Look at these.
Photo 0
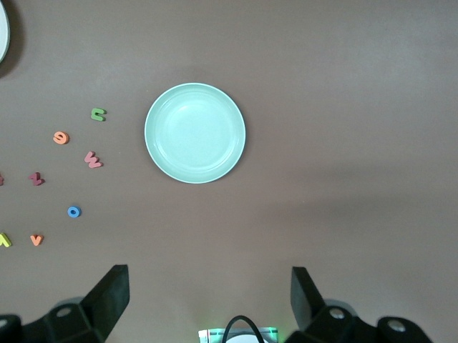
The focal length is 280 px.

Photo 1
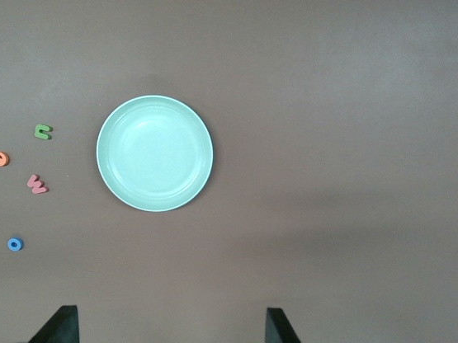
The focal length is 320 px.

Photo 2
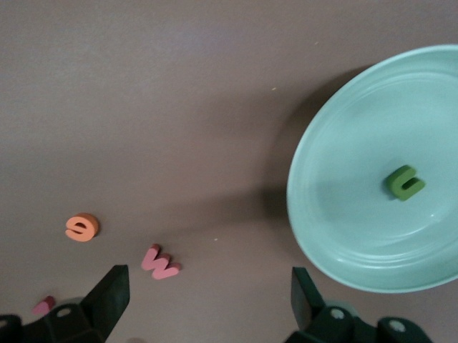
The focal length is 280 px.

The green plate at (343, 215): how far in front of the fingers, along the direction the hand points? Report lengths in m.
0.076
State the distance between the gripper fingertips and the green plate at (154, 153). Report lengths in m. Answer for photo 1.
0.430
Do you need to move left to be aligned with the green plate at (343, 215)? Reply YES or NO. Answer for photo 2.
NO
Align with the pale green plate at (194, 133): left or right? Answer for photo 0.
left
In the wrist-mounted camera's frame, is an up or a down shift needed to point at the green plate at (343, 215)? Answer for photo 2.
up
